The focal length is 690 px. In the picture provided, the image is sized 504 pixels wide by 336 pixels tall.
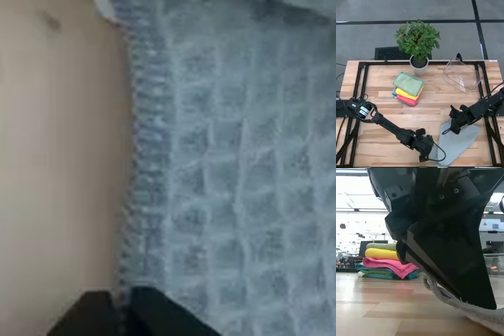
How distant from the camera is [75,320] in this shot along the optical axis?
3.50 inches

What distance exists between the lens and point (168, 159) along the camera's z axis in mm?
109

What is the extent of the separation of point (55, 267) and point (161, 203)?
0.02 metres

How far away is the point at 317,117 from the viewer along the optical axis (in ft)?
0.41

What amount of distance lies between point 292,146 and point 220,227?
0.065 ft

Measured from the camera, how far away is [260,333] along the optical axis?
113mm

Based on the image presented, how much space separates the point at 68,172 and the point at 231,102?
0.03 meters

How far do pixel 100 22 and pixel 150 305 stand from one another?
0.04 metres

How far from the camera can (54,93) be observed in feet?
0.32

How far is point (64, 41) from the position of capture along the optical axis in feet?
0.33

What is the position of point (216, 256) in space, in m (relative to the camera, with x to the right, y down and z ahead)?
(0.007, 0.014, 0.111)

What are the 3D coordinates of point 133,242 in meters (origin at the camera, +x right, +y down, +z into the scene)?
(-0.005, 0.011, 0.104)

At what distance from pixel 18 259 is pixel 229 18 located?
0.06 metres

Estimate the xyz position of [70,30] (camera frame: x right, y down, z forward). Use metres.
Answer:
(-0.014, -0.020, 0.100)

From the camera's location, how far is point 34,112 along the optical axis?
0.307 ft

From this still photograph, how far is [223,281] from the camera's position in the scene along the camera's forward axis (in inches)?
4.38

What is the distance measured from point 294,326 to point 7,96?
0.06 m

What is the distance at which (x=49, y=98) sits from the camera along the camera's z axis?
0.10m
